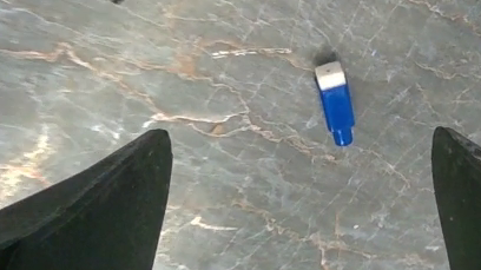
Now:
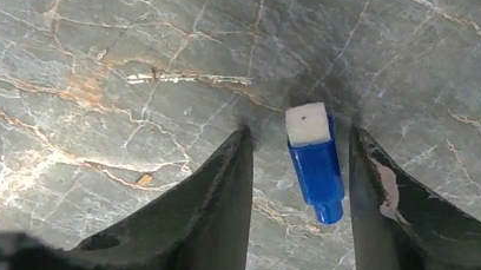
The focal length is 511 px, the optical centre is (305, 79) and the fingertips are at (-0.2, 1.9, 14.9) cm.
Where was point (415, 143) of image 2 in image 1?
[396, 86]
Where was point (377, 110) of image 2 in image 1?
[371, 64]
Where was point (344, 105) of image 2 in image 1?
[350, 63]
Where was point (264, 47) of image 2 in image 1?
[301, 27]
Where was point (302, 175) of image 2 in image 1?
[328, 111]
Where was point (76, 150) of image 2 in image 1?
[172, 110]
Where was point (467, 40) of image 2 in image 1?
[424, 14]
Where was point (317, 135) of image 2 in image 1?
[337, 82]
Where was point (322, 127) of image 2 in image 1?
[340, 77]
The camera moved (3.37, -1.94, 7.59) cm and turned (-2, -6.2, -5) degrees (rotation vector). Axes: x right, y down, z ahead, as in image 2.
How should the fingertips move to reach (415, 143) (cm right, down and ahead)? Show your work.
Same point in image 1: (396, 86)
Lens distortion: small
With the camera's turn undone = (396, 86) rotated by (2, 6.2, 5) degrees = (454, 79)
Shift in y = 79 - 143 = -64 px
Pixels from centre = 79 - 79 = 0 px
Depth = (focal length × move down - pixels from centre × move ahead) / shift = (511 × (-1.94) - 0 × 7.59) / (-64) = (-991.34 - 0) / (-64) = -991.34 / (-64) = 15.5 cm
Right of the camera = (x - centre x) × depth / focal length = (415 - 305) × 15.5 / 511 = 3.3 cm
Down from the camera = (y - centre y) × depth / focal length = (143 - 79) × 15.5 / 511 = 1.9 cm
From the fingertips = (right, down, depth) - fingertips = (3.3, 1.9, 15.5) - (-0.2, 1.9, 14.9) = (3.5, 0.0, 0.6) cm
Would closing now pinch that exact spot? maybe
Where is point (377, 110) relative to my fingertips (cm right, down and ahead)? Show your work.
Same point in image 1: (371, 64)
Lens distortion: small
With the camera's turn undone = (371, 64) rotated by (2, 6.2, 5) degrees = (430, 54)
Shift in y = 54 - 110 = -56 px
Pixels from centre = 54 - 79 = -25 px
Depth = (focal length × move down - pixels from centre × move ahead) / shift = (511 × (-1.94) - (-25) × 7.59) / (-56) = (-991.34 - (-189.75)) / (-56) = -801.59 / (-56) = 14.3 cm
Right of the camera = (x - centre x) × depth / focal length = (377 - 305) × 14.3 / 511 = 2.0 cm
Down from the camera = (y - centre y) × depth / focal length = (110 - 79) × 14.3 / 511 = 0.9 cm
From the fingertips = (right, down, depth) - fingertips = (2.0, 0.9, 14.3) - (-0.2, 1.9, 14.9) = (2.2, -1.0, -0.6) cm
Would closing now pinch that exact spot? maybe
